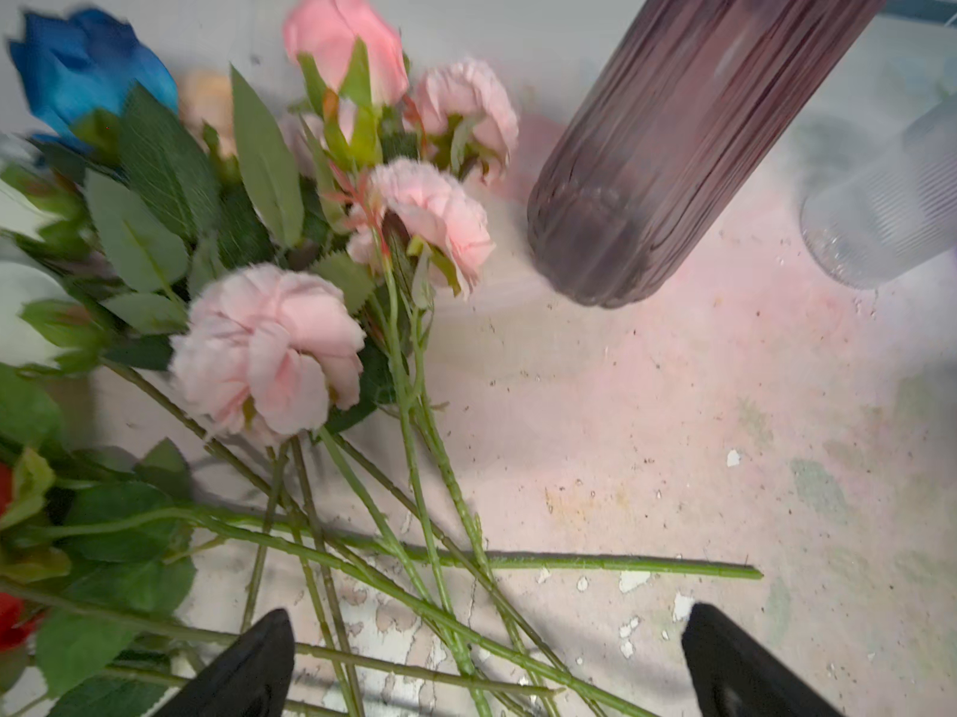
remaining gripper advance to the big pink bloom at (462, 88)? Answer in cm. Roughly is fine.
The approach-axis offset between the TCP and the big pink bloom at (462, 88) is 21 centimeters.
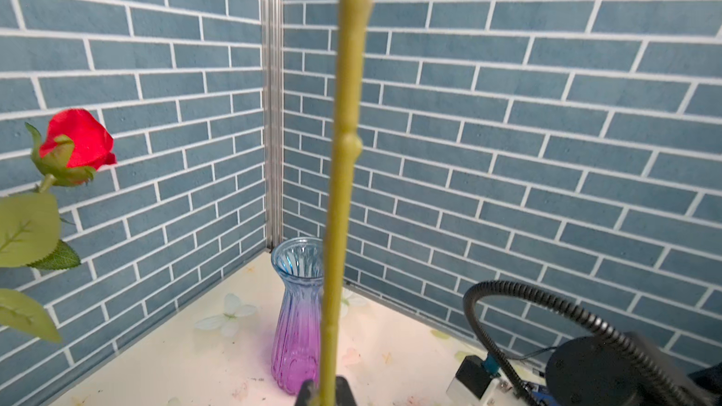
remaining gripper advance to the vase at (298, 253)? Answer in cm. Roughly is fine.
The approach-axis offset between the TCP and the vase at (298, 253) is 31 centimeters.
